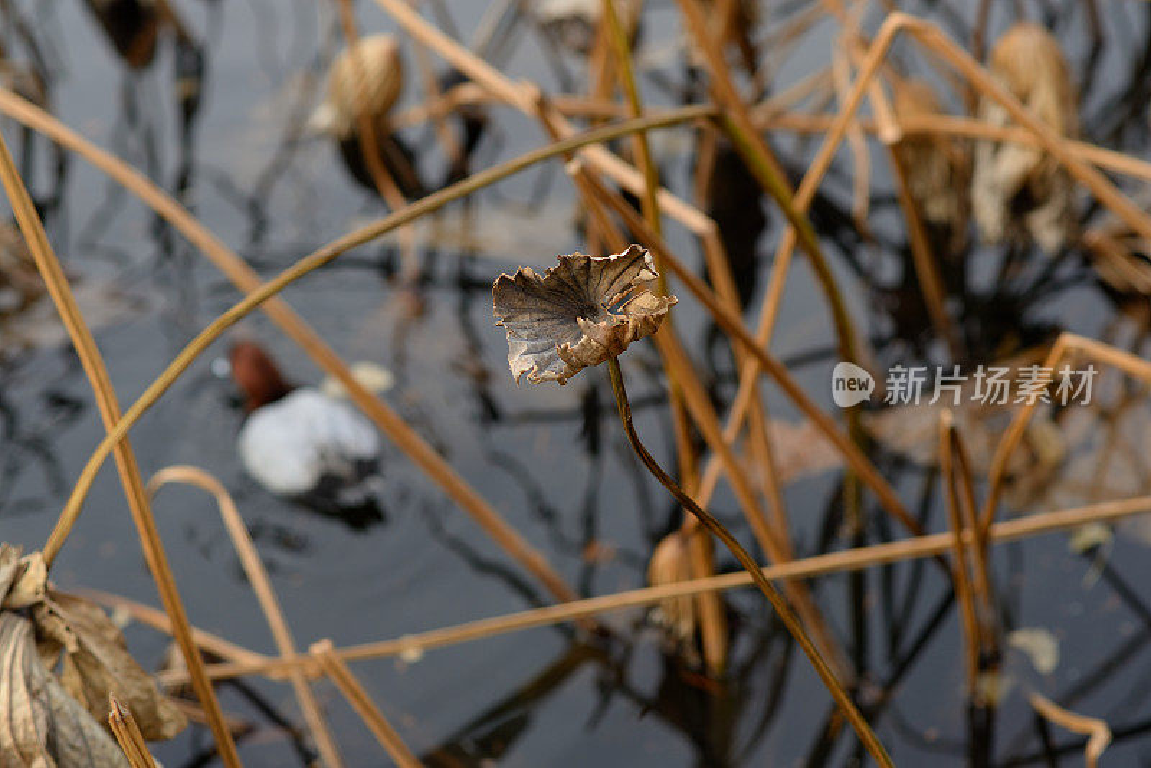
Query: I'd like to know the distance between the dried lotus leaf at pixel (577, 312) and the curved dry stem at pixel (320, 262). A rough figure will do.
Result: 1 ft
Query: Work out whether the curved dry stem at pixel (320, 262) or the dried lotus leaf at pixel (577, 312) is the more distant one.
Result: the curved dry stem
